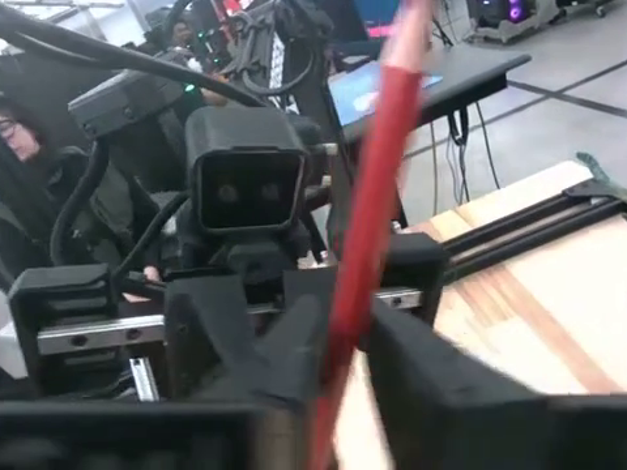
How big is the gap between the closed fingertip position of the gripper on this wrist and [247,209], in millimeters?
89

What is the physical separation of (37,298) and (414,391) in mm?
148

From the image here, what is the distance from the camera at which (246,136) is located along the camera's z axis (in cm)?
17.1

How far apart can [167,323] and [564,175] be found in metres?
0.775

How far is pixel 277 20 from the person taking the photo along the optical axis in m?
0.423

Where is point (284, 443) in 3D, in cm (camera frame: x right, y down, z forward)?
(-0.3, 2.3, 4.7)

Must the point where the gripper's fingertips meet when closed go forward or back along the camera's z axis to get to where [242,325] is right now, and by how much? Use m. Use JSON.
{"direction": "forward", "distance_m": 0.045}

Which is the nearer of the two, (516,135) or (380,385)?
(380,385)

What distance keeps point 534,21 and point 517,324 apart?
15.560 feet

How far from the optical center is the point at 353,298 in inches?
3.37

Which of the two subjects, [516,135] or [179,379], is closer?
[179,379]

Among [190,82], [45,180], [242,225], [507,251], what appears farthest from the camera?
[507,251]

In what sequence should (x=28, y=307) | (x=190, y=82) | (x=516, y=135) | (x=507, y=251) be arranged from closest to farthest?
(x=28, y=307) < (x=190, y=82) < (x=507, y=251) < (x=516, y=135)

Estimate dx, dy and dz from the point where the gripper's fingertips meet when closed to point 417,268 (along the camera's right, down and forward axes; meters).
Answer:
(0.042, -0.003, 0.092)

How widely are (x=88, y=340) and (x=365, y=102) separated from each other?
36.99 inches

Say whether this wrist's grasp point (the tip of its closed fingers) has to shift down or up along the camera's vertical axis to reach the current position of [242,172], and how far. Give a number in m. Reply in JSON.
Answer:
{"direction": "up", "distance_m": 0.044}

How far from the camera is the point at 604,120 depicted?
2.573 meters

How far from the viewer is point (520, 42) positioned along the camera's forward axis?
4.302 m

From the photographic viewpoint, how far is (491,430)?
0.152 feet

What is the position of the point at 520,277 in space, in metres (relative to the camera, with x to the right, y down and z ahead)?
(0.289, 0.059, 0.601)

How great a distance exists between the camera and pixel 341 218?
22.18 inches

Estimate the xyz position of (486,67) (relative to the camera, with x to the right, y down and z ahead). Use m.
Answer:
(0.375, -0.365, 0.933)

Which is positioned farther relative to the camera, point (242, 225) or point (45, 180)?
point (45, 180)

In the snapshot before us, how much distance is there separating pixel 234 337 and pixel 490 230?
2.015ft

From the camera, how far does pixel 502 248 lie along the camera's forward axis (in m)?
0.641

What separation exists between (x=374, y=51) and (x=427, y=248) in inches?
31.26

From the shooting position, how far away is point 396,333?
8.1 cm
